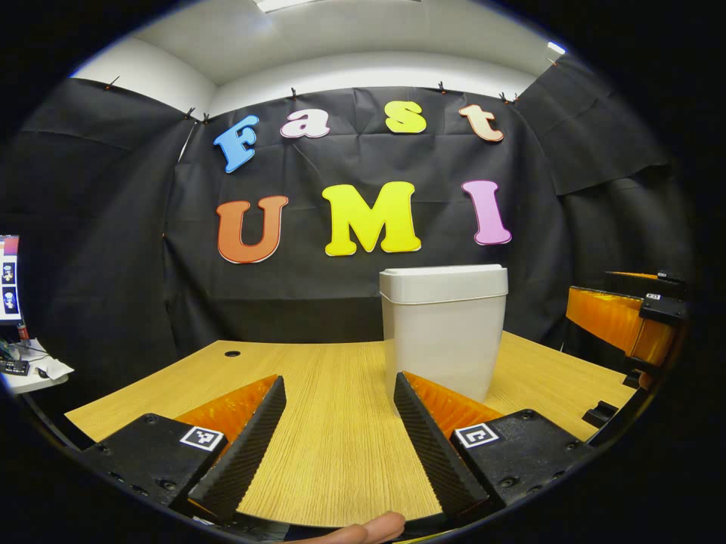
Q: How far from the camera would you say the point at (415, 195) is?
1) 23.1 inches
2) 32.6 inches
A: 2) 32.6 inches
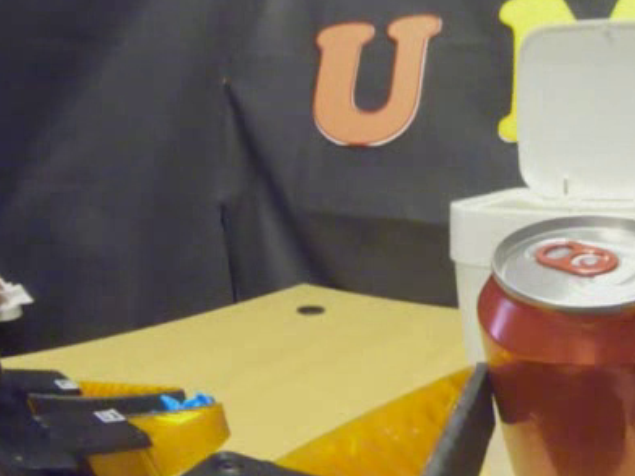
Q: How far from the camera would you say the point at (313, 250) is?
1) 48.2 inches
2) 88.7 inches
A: 1) 48.2 inches
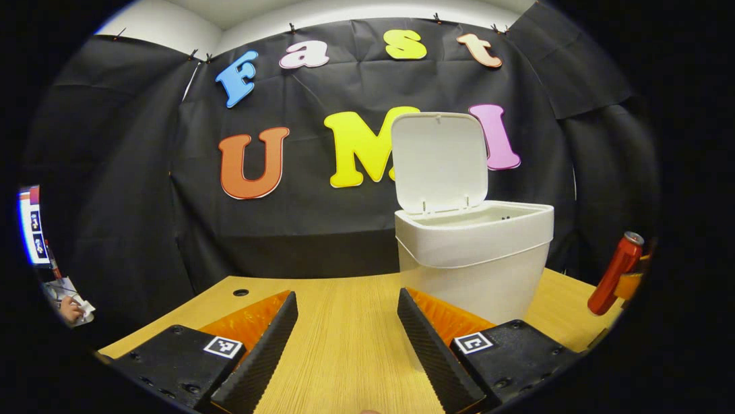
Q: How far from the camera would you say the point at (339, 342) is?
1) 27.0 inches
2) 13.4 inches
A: 2) 13.4 inches
